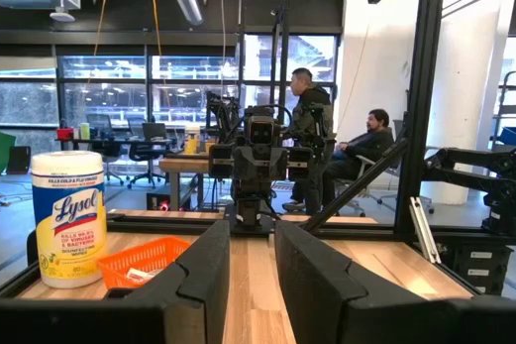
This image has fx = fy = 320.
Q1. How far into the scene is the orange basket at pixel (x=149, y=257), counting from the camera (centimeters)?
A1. That's 57.3 centimeters.

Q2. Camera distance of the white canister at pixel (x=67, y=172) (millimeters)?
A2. 493 millimeters or so.

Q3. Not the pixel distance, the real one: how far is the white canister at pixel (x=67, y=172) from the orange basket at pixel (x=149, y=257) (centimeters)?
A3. 20.1 centimeters or so.

